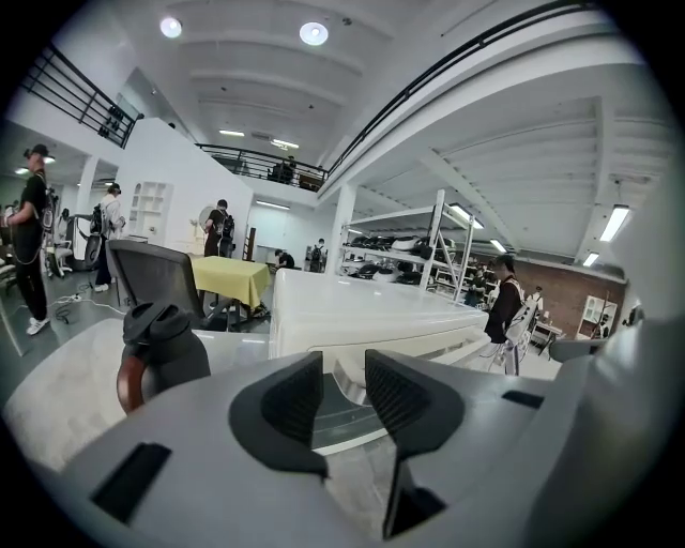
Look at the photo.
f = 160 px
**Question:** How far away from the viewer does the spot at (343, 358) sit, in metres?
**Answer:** Roughly 0.130 metres.

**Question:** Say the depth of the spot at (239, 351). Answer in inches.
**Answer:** That's 15.6 inches.

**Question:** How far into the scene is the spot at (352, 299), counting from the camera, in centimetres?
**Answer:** 21.5 centimetres.

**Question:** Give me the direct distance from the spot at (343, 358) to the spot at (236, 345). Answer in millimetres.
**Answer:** Roughly 460 millimetres.

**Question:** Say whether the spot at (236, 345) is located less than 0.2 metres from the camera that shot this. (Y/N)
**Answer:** N

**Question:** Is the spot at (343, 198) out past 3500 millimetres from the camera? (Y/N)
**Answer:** N

